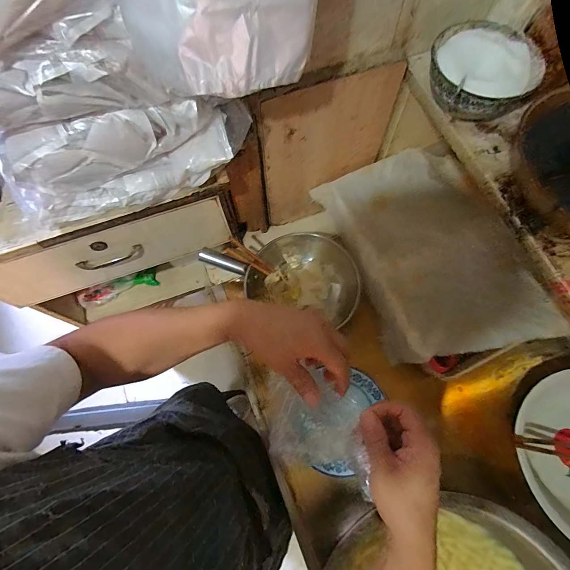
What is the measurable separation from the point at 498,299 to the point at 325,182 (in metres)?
0.388

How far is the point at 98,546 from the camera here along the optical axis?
241mm

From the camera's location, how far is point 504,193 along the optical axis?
1.434 feet

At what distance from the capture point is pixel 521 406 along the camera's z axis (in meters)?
0.532

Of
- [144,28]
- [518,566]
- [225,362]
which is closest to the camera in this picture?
[144,28]

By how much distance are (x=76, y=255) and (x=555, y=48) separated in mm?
789

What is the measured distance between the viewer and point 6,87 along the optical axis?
1.239 feet

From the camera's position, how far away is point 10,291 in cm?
61.8

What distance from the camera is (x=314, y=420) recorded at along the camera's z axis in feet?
1.162

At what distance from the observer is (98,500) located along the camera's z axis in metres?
0.260

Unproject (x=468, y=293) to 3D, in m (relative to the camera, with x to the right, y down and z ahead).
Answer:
(0.324, 0.015, 0.586)

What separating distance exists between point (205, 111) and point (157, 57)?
11.4 cm

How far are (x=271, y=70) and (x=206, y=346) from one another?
0.307 meters

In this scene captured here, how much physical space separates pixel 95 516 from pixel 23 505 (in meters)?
0.050

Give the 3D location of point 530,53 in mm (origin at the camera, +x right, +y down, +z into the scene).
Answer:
(323, -304, 435)

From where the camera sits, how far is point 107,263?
61.3 centimetres

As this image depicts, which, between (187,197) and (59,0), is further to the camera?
(187,197)

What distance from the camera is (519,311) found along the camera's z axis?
566 millimetres

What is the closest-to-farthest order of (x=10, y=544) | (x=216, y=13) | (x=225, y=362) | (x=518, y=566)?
(x=10, y=544), (x=216, y=13), (x=518, y=566), (x=225, y=362)

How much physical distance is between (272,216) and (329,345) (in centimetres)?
45.9

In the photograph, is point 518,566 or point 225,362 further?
point 225,362

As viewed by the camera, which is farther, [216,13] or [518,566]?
[518,566]

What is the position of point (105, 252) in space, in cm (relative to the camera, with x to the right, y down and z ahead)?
(-32.9, -6.0, 60.8)
